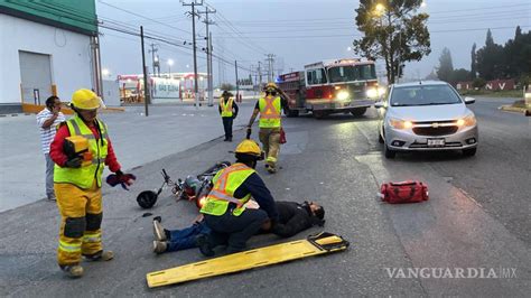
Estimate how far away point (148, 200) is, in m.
7.426
